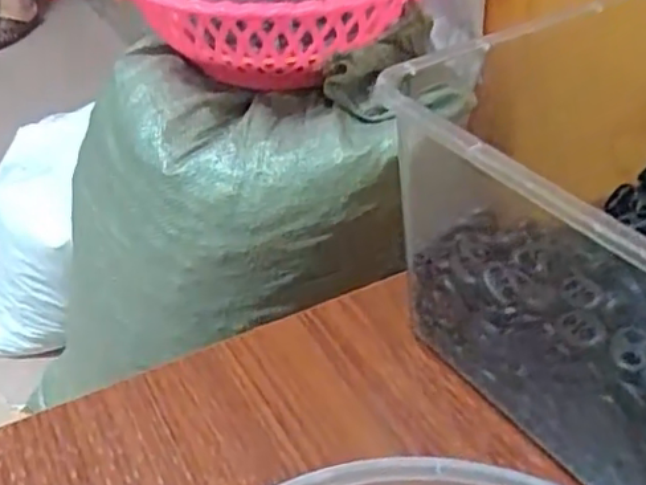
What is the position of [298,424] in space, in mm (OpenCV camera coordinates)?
(-12, 86, 358)

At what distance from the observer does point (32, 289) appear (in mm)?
983

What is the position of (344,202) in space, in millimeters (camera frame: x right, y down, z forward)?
(17, -33, 618)

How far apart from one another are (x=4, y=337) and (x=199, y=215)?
1.984 feet

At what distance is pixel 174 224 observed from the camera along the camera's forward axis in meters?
0.627

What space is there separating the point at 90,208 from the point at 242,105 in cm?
18.0

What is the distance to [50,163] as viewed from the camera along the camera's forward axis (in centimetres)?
99.1

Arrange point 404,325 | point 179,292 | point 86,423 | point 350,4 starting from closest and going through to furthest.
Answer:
1. point 86,423
2. point 404,325
3. point 350,4
4. point 179,292

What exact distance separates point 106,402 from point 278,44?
0.353 meters

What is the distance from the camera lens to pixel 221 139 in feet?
2.085

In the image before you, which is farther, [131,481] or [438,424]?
[438,424]

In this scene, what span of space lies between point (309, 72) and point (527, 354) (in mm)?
388

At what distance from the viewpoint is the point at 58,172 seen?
99.1 cm

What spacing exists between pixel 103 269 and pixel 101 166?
0.111 meters

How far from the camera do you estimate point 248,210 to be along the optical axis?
0.609 metres

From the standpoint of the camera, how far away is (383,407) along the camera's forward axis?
0.374 m

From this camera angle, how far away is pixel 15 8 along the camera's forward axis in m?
2.009

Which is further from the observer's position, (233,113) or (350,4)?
(233,113)

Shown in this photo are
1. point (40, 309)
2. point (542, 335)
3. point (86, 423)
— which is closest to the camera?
point (542, 335)

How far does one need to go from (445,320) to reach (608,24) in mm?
447

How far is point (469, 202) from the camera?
0.452 meters

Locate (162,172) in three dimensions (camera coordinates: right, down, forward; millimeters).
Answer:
(-137, -59, 618)

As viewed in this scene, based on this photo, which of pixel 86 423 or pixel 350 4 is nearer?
pixel 86 423
